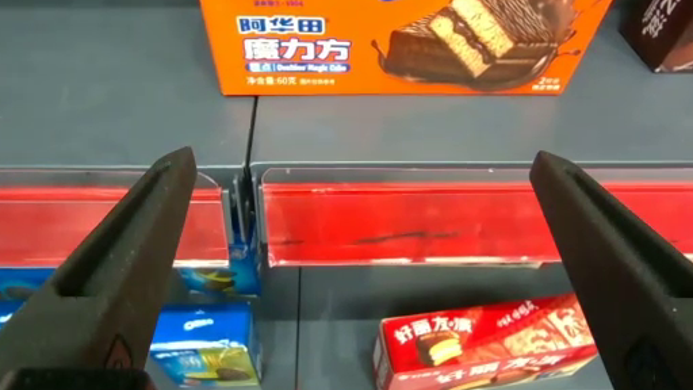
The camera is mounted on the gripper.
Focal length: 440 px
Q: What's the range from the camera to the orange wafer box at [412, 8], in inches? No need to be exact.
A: Maybe 7 in.
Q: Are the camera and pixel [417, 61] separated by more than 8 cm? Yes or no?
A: Yes
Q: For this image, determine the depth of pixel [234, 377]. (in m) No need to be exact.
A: Estimated at 0.47 m.
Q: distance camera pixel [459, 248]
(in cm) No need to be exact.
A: Roughly 20 cm from the viewpoint.
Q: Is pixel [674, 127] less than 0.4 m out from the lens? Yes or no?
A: Yes
